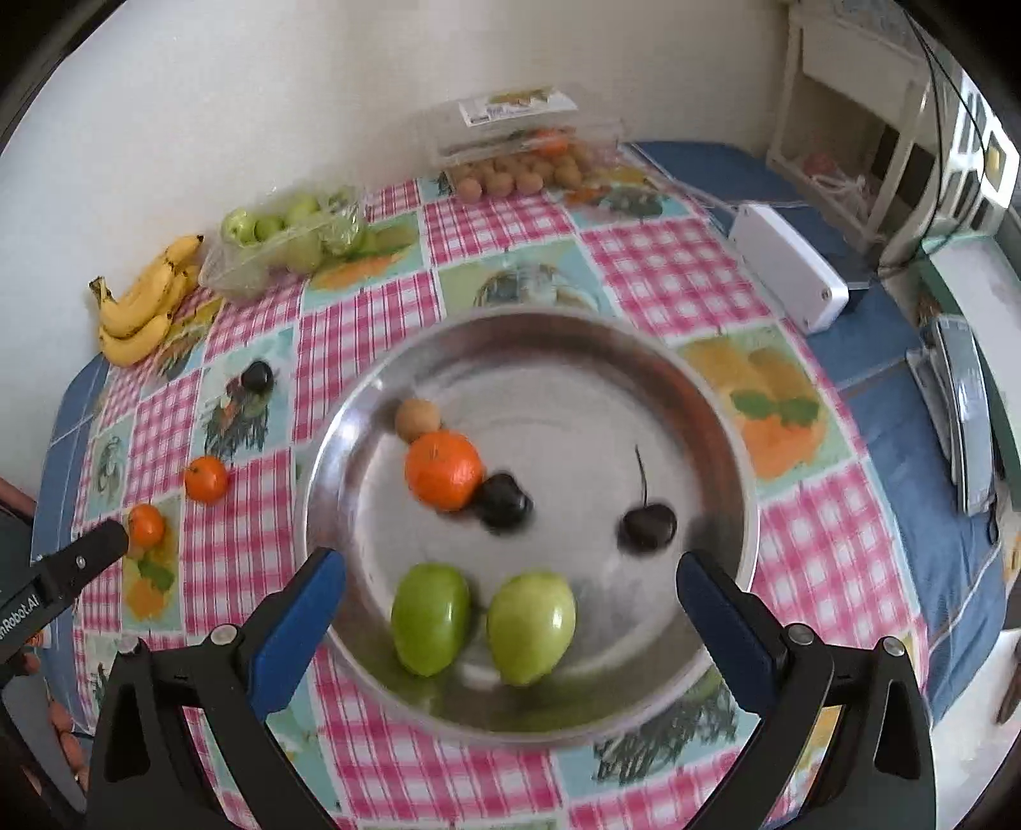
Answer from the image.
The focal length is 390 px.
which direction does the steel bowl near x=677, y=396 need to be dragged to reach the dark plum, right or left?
left
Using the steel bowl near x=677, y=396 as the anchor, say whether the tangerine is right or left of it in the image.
left
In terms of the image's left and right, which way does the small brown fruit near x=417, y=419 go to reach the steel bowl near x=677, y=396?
right
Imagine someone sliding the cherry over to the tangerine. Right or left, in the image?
left
